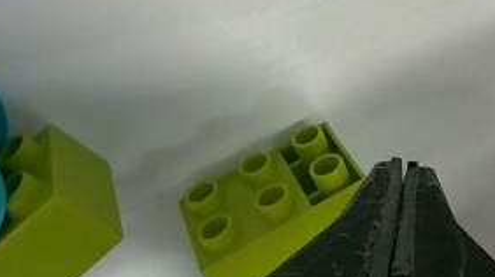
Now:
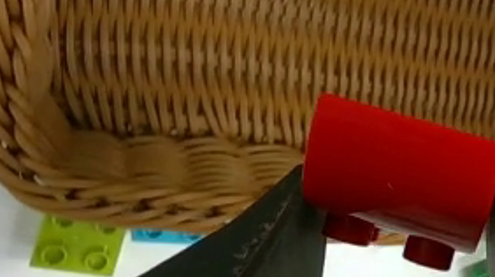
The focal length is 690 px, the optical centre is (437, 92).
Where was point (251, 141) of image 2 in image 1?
out of view
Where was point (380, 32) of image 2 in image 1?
out of view
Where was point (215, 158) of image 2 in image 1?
out of view
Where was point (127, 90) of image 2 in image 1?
out of view
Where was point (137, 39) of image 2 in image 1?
out of view
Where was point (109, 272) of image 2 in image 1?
out of view
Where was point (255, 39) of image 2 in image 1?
out of view
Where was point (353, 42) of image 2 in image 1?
out of view
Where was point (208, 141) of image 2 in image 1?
out of view
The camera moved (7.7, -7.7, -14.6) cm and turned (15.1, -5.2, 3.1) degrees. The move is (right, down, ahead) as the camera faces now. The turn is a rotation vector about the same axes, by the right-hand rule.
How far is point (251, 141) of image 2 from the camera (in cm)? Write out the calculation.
In image 1: out of view, so can't triangulate
Estimated depth ≈ 30.5 cm
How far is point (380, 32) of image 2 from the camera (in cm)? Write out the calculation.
In image 1: out of view, so can't triangulate
Estimated depth ≈ 32.1 cm
